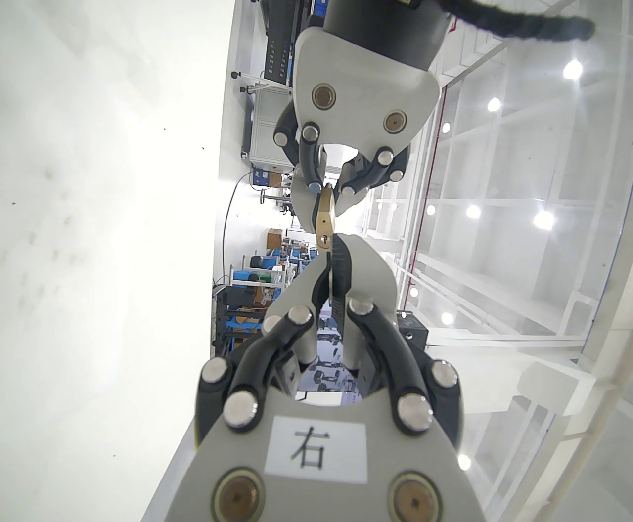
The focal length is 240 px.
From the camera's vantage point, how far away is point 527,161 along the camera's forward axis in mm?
4497

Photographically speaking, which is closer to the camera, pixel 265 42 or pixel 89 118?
pixel 89 118

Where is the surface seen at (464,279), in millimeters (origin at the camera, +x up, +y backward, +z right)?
(-750, -5601, 3409)

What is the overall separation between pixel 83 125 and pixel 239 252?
3.58 m

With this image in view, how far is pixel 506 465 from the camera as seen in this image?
183.83 inches

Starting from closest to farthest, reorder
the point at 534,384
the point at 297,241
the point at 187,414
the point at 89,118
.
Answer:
1. the point at 89,118
2. the point at 187,414
3. the point at 534,384
4. the point at 297,241

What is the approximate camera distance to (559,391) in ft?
12.12

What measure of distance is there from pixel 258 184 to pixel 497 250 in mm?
5163

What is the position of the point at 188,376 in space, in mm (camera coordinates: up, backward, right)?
(-266, -463, -279)

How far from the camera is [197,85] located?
35.8cm

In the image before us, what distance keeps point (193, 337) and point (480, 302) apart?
628.4cm

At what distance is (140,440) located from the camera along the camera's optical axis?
0.31m

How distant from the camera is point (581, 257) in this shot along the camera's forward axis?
12.304 feet

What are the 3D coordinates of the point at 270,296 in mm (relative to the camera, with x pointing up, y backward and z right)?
(-711, -3481, -765)

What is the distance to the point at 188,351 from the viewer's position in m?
0.46

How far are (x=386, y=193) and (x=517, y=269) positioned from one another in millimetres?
4198

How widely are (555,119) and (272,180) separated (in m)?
5.15

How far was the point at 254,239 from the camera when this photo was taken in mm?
4608

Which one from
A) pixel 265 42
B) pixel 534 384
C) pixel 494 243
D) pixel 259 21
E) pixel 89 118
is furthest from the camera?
pixel 494 243

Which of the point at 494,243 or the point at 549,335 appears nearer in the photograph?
the point at 549,335

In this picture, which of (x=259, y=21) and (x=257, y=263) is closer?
(x=259, y=21)

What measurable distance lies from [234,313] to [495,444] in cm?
655.3

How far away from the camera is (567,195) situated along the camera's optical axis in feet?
12.75
